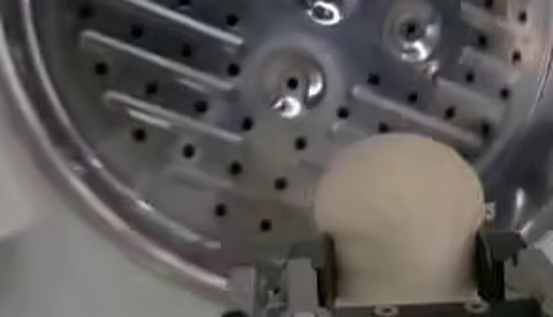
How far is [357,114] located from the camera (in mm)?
332

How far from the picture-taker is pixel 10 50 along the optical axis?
0.821ft

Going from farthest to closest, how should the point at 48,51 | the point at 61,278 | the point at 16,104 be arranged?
the point at 61,278 > the point at 48,51 > the point at 16,104

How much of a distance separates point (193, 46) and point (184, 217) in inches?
3.33

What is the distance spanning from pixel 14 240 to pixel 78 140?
0.20 meters

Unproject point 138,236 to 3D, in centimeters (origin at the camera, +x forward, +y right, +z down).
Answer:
(26.2, -5.3, 3.0)

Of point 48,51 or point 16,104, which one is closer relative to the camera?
point 16,104

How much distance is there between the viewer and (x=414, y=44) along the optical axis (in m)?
0.33

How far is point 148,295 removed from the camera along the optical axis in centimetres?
47.6

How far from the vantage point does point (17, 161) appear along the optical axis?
45.1 centimetres

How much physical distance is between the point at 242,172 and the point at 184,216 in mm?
36

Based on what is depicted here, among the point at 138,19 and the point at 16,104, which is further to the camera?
the point at 138,19

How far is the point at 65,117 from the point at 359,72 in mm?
145

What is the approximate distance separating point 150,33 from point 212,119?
0.05 metres

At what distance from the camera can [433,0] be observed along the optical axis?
33.2 cm

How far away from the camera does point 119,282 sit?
47.1cm

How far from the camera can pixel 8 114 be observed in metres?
0.25

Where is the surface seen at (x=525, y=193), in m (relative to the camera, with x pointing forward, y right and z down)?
(0.304, 0.127, 0.018)

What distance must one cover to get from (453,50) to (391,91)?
1.73 inches

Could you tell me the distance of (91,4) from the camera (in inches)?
12.10

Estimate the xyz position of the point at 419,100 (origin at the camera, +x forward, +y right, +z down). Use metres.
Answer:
(0.336, 0.080, -0.032)

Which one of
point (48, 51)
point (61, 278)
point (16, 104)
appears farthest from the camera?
point (61, 278)
